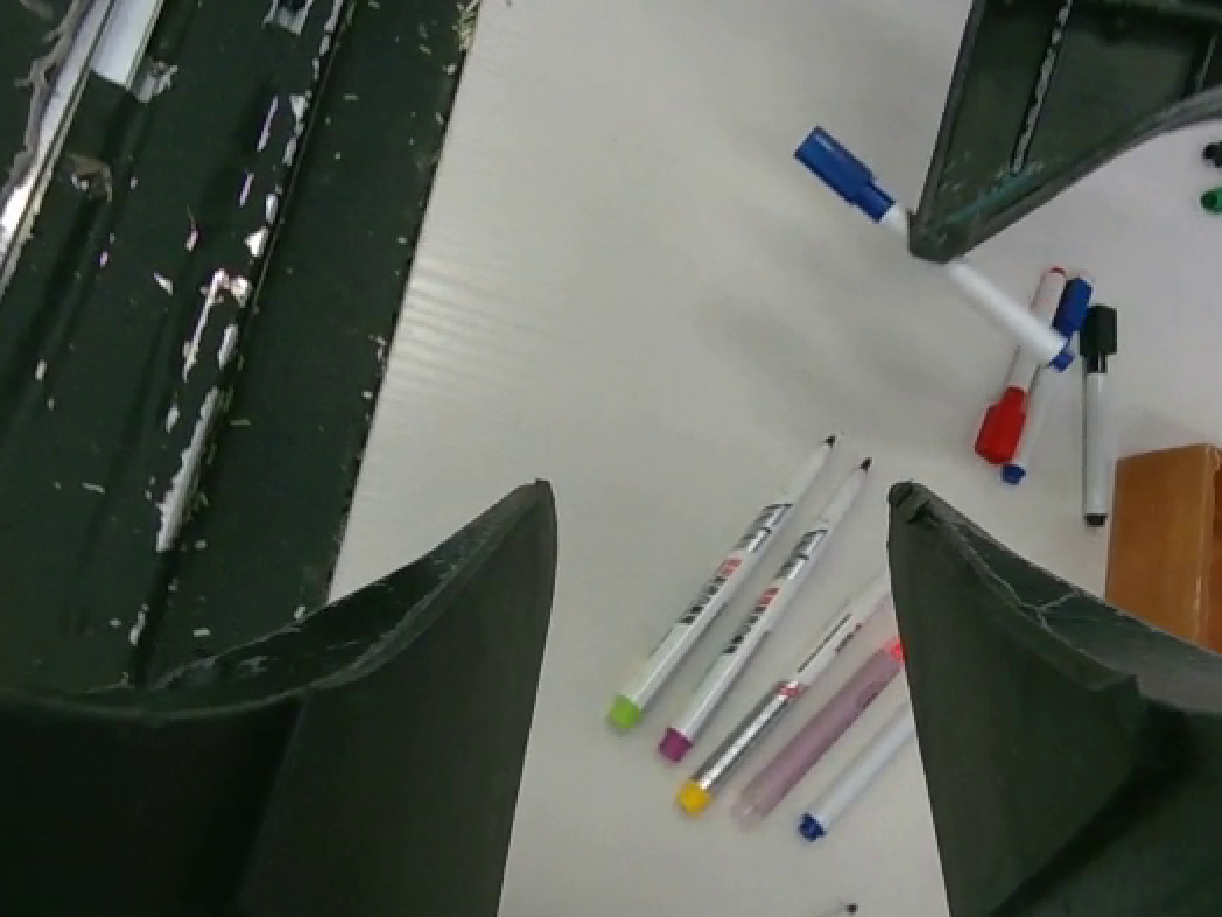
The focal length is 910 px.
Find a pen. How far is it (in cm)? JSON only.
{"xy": [740, 565], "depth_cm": 32.2}
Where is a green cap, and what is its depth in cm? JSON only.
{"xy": [626, 712], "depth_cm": 29.3}
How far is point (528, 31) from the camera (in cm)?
34.1
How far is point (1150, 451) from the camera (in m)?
0.409
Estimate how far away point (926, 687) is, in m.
0.120
